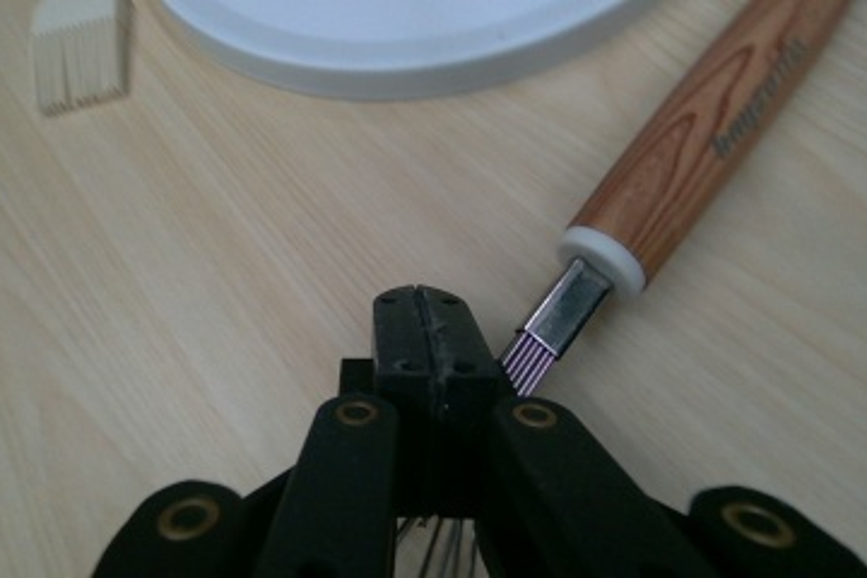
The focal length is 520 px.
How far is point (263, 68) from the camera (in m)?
0.15
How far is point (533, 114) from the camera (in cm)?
14.3
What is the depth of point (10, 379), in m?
0.14
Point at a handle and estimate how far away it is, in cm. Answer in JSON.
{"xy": [639, 215], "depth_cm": 11.3}
